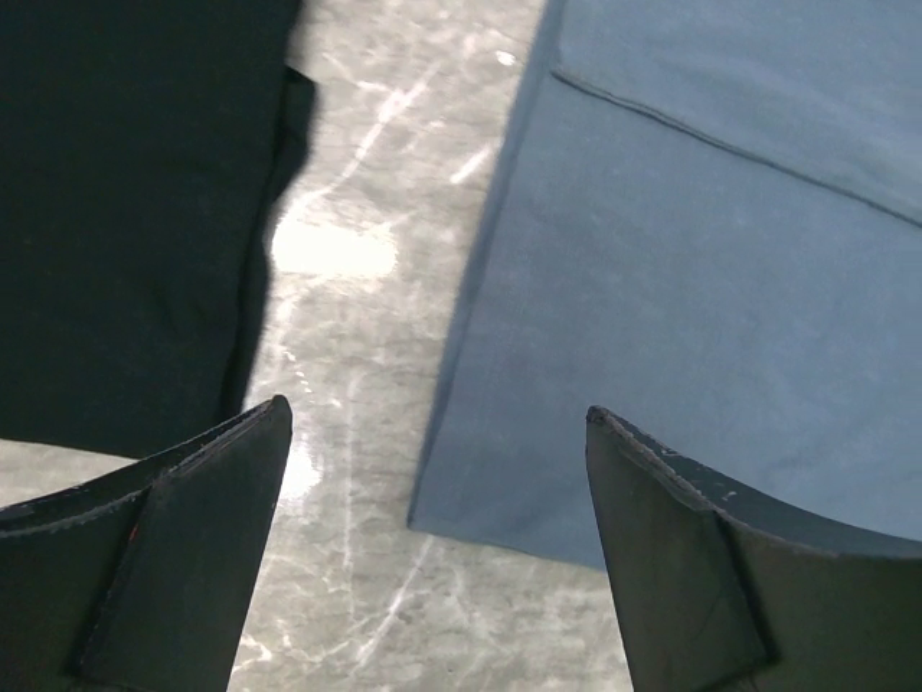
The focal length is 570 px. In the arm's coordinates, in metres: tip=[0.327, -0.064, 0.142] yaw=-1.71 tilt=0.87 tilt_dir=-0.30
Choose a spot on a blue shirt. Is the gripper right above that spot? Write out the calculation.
Blue shirt: pixel (692, 289)
Going straight down, the gripper lands at: (401, 379)
Gap right in the image ≈ 0.150 m
Gap up in the image ≈ 0.046 m
Image right, in the arm's axes = (cos(yaw), sin(yaw)) = (cos(-1.71), sin(-1.71)) = (-0.139, -0.990)
Image up, in the arm's axes = (-sin(yaw), cos(yaw)) = (0.990, -0.139)
Move = gap right × image right + gap up × image up = 0.150 × (-0.139, -0.990) + 0.046 × (0.990, -0.139) = (0.025, -0.155) m
Target = tip + move = (0.327, -0.064) + (0.025, -0.155) = (0.352, -0.219) m
Distance to move = √(0.025² + (-0.155)²) = 0.157 m
Lined up (within 0.02 m)? 0.157 ≥ 0.02, so no
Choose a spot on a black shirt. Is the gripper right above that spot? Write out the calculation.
Black shirt: pixel (131, 216)
Going straight down, the gripper lands at: (401, 379)
Gap right in the image ≈ -0.115 m
Gap up in the image ≈ 0.070 m
Image right, in the arm's axes = (cos(yaw), sin(yaw)) = (cos(-1.71), sin(-1.71)) = (-0.139, -0.990)
Image up, in the arm's axes = (-sin(yaw), cos(yaw)) = (0.990, -0.139)
Move = gap right × image right + gap up × image up = -0.115 × (-0.139, -0.990) + 0.070 × (0.990, -0.139) = (0.085, 0.104) m
Target = tip + move = (0.327, -0.064) + (0.085, 0.104) = (0.412, 0.040) m
Distance to move = √(0.085² + 0.104²) = 0.134 m
Lined up (within 0.02 m)? 0.134 ≥ 0.02, so no
